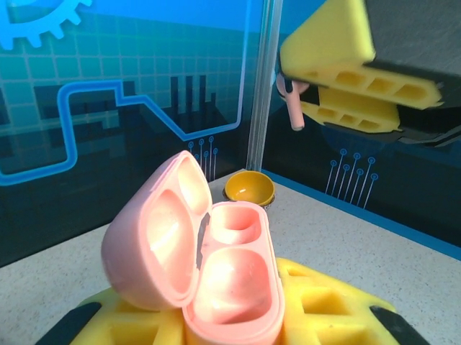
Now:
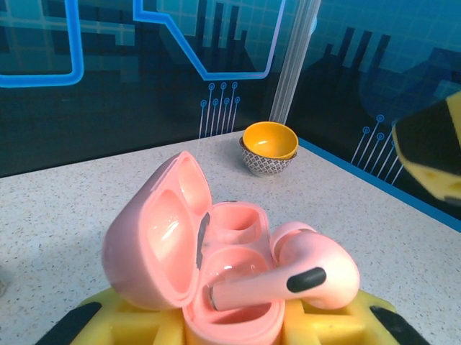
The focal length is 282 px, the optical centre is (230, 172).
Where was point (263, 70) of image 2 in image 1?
[235, 121]
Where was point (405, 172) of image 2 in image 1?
[372, 196]
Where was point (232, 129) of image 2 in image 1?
[214, 177]
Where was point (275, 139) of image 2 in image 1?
[254, 186]
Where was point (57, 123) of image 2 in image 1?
[57, 205]
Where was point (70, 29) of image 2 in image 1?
[63, 125]
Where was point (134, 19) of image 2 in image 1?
[117, 105]
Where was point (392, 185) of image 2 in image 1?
[364, 208]
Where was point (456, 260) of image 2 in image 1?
[424, 274]
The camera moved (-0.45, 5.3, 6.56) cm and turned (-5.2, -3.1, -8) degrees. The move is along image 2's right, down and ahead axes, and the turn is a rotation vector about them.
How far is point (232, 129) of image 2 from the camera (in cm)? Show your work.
In image 1: (214, 177)
Lens distortion: small
Without the rotation = (214, 177) rotated by (5.2, 3.1, 8) degrees = (230, 150)
Shift in y = 150 - 129 = 21 px
Pixels from centre = 150 - 172 = -22 px
Depth = (focal length × move down - pixels from centre × move ahead) / shift = (282 × 5.3 - (-22) × 6.56) / 21 = (1494.6 - (-144.32)) / 21 = 1638.92 / 21 = 78.0 cm
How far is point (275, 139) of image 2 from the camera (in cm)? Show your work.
In image 1: (254, 186)
Lens distortion: small
Without the rotation = (254, 186) rotated by (5.2, 3.1, 8) degrees = (269, 165)
Shift in y = 165 - 139 = 26 px
Pixels from centre = 165 - 172 = -7 px
Depth = (focal length × move down - pixels from centre × move ahead) / shift = (282 × 5.3 - (-7) × 6.56) / 26 = (1494.6 - (-45.92)) / 26 = 1540.52 / 26 = 59.3 cm
